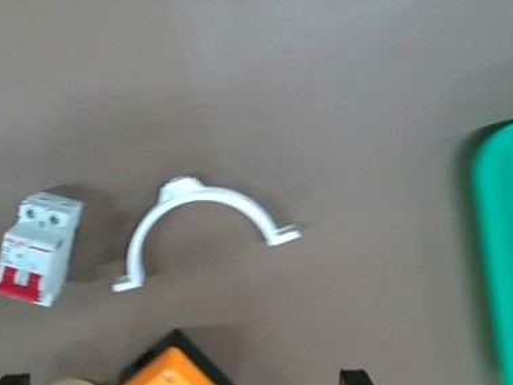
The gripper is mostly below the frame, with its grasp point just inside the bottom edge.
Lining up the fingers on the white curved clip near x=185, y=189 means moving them one centimetre left and three centimetres up.
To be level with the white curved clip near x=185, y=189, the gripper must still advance twenty-five centimetres.
